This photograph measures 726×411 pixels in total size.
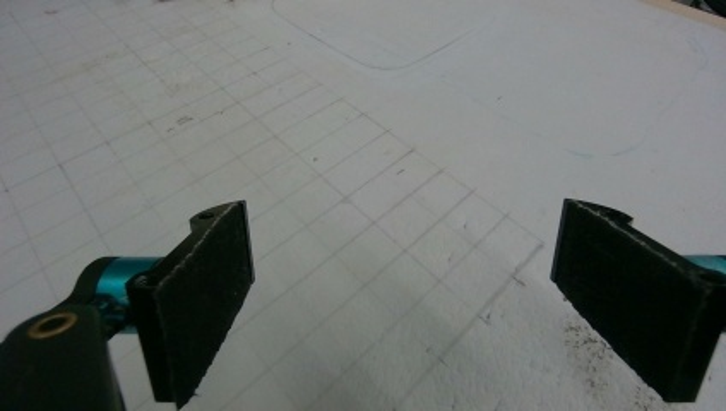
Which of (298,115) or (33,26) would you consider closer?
(298,115)

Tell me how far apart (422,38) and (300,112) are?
0.373 feet

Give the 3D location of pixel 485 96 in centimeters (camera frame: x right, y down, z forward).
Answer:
(7.5, -6.6, 22.8)

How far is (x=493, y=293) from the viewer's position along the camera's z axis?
0.494 ft

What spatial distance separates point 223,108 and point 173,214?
0.077 metres

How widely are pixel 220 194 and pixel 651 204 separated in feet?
0.686

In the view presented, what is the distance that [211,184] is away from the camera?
18.5 centimetres

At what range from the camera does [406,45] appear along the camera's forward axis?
0.854ft

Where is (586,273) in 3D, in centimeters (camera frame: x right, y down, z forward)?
(5.4, 1.6, 8.8)

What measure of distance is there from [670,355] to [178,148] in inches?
8.31

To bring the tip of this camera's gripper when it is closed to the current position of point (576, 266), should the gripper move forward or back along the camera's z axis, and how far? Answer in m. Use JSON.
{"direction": "back", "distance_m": 0.020}

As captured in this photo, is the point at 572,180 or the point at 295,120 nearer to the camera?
the point at 572,180

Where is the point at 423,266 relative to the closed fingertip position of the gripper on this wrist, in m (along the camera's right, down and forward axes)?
(0.017, 0.019, 0.046)

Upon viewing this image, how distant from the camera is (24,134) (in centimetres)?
20.5

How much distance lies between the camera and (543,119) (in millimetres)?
216

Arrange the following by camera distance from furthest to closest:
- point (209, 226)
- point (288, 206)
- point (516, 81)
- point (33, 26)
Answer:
point (33, 26)
point (516, 81)
point (288, 206)
point (209, 226)

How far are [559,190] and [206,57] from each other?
232 mm

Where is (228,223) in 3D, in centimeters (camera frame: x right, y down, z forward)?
(-3.1, 0.4, 8.7)

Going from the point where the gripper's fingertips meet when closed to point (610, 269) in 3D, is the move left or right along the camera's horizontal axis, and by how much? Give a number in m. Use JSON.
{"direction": "right", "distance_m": 0.045}

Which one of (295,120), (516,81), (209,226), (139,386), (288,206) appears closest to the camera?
(209,226)

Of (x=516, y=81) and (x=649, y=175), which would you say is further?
(x=516, y=81)

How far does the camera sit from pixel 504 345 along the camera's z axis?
13.8 centimetres

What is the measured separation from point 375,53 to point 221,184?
140 mm

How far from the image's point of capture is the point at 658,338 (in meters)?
0.069

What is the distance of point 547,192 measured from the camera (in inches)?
7.19

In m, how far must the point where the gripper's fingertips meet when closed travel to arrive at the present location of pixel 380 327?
0.050

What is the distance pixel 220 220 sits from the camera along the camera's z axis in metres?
0.084
